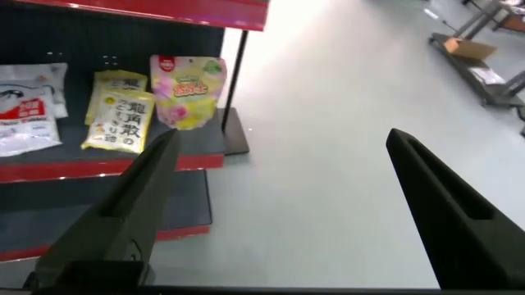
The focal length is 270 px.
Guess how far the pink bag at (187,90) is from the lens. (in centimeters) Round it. The pink bag at (187,90) sits about 65 centimeters away.
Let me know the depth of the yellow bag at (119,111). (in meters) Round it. Approximately 0.68 meters.
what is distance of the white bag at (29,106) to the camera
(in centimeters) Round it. Estimated at 60 centimeters.
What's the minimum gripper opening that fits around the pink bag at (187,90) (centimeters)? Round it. Probably around 16 centimeters.
